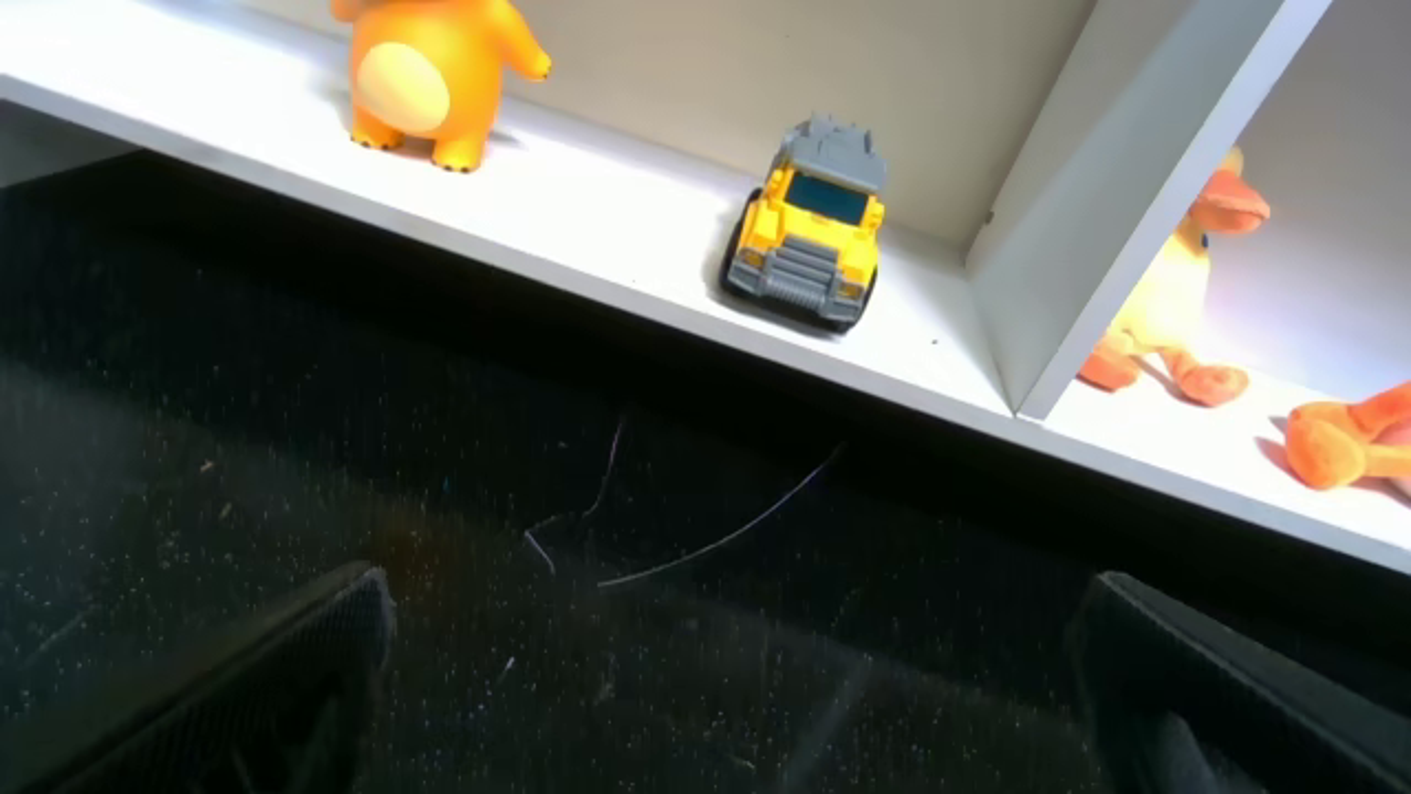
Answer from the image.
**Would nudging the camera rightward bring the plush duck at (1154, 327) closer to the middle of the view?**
yes

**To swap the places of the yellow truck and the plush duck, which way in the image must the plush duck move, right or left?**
left

